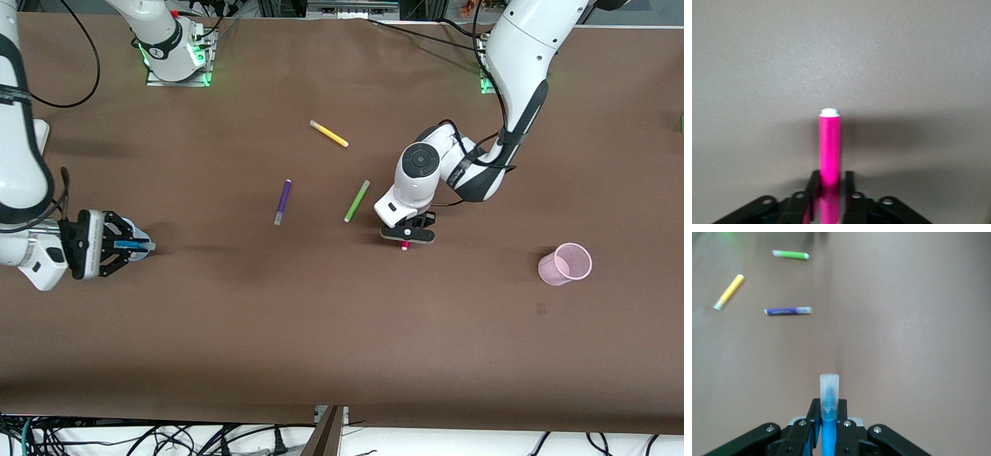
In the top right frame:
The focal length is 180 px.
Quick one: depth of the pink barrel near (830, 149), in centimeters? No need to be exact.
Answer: 14
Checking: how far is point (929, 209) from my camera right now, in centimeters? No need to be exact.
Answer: 15
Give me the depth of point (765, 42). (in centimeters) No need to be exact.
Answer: 15
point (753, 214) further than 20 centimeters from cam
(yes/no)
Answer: No
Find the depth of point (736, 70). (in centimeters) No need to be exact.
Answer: 15
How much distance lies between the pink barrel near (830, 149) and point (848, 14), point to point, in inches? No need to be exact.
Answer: 4
